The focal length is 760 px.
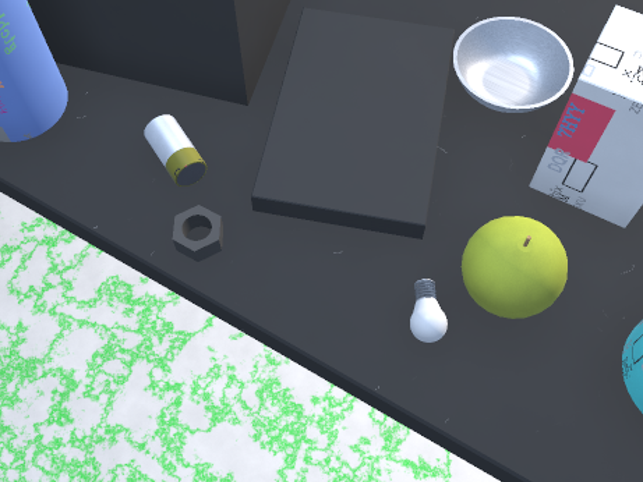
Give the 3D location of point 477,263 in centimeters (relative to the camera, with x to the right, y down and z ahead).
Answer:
(9.8, 1.4, 47.6)

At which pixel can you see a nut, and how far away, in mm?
(193, 222), 536 mm

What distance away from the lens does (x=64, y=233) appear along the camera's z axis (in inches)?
63.28

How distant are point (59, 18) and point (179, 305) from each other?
101.5 cm

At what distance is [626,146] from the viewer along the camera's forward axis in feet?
1.57

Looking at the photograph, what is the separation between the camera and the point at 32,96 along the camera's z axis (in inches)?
21.37

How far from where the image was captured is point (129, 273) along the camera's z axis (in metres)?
1.56

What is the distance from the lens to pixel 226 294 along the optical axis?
1.701 ft

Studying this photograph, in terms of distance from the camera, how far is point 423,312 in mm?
488

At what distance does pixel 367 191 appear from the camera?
20.98 inches

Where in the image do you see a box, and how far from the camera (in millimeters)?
(629,114), 456 millimeters

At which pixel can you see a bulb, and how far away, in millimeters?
[427,314], 486 millimeters

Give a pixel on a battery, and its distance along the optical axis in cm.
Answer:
(175,151), 54.3 cm

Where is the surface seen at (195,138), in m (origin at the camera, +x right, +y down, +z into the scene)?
(-0.096, -0.078, 0.580)

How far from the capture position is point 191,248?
51.6 cm

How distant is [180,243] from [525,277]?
0.23m
